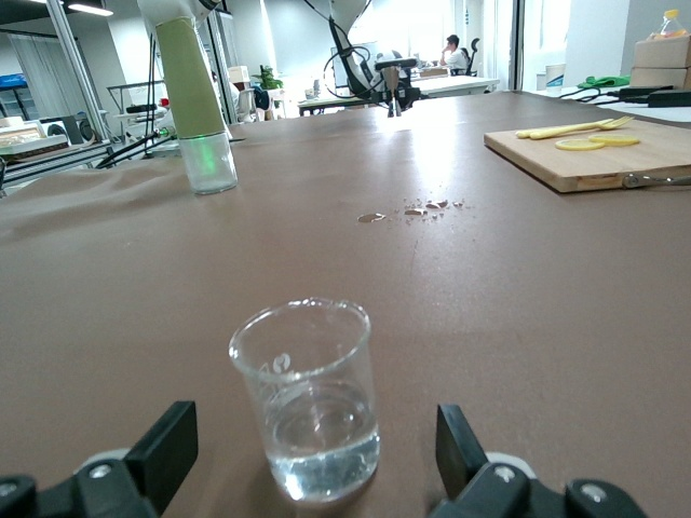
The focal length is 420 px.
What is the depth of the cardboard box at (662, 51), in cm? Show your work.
True span ≈ 6.9 cm
Edges: (662, 39), (662, 67)
Span in pixels = 67 − 39 = 28 px
Distance = focal length × true span ÷ span in pixels = 420 × 6.9 ÷ 28 = 103.5 cm
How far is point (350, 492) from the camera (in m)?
0.150
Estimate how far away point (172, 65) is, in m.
0.564
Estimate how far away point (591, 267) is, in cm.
28.2
